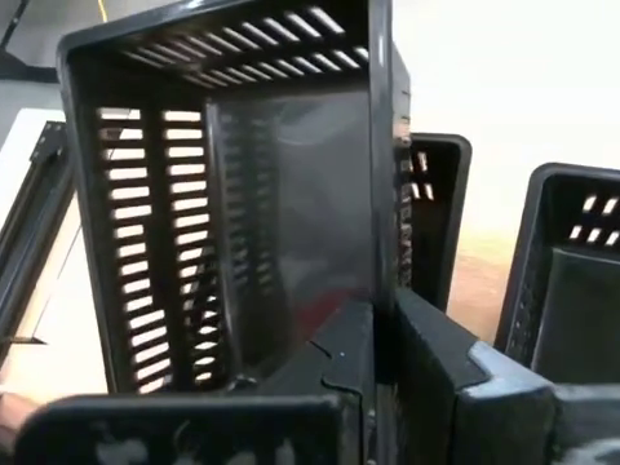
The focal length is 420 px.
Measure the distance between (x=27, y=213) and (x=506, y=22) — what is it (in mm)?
613

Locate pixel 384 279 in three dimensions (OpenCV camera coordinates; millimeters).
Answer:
(17, 11, 96)

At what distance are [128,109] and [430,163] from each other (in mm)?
231

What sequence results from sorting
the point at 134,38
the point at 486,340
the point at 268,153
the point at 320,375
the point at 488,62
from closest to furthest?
the point at 320,375 < the point at 134,38 < the point at 268,153 < the point at 486,340 < the point at 488,62

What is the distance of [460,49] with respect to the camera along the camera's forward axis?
40.3cm

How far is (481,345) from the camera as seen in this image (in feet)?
0.231

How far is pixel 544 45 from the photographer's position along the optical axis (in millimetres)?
370

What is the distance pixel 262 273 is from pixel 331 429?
0.574 ft

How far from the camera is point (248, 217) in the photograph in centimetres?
20.6

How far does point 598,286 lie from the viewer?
295 mm

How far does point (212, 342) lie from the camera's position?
220 millimetres

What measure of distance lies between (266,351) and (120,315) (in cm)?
7.0

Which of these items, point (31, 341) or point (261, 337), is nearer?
point (261, 337)

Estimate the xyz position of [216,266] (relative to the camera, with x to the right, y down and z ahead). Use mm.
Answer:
(-47, 17, 218)

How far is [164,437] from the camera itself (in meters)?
0.036

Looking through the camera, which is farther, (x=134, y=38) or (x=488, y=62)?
(x=488, y=62)

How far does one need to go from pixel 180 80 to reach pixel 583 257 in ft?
0.998

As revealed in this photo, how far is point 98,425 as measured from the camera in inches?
1.42

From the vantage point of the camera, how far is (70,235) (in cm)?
54.1

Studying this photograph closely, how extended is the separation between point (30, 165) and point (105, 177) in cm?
49.1

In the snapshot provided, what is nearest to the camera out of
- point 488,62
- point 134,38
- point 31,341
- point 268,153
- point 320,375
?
point 320,375

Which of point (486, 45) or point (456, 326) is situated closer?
point (456, 326)

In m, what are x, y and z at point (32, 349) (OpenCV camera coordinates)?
(-0.319, 0.135, 0.507)
